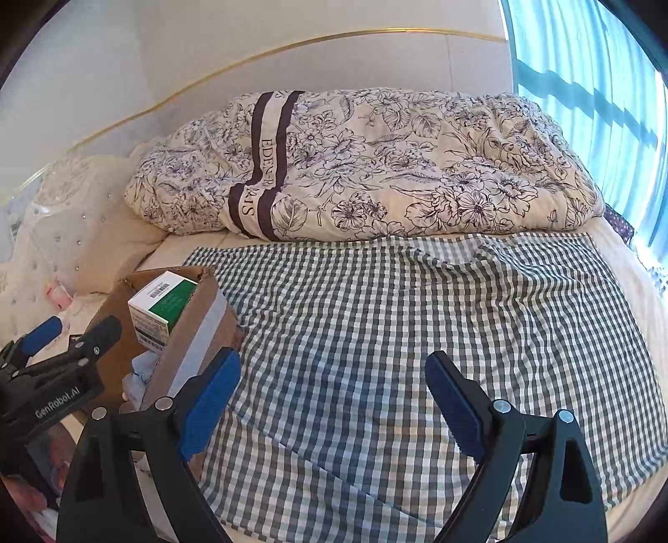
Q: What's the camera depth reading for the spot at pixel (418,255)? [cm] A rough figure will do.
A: 44
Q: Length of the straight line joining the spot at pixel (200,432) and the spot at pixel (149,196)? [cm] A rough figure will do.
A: 91
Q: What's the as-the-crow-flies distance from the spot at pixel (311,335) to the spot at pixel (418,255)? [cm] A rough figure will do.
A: 23
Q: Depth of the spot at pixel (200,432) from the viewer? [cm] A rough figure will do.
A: 7
